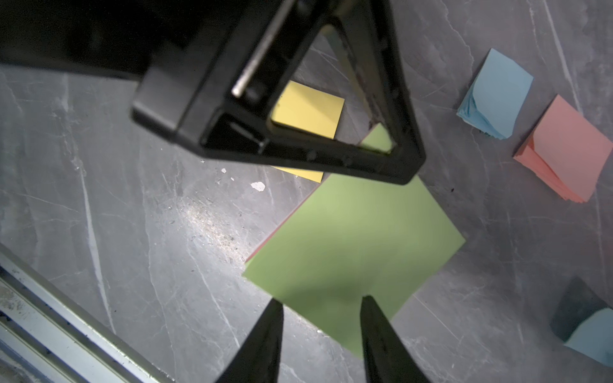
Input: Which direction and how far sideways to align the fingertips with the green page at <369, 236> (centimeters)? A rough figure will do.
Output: right: 2 cm
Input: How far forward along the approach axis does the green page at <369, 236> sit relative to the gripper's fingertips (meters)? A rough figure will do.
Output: 0.01 m
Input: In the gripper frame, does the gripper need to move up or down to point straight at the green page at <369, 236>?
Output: up
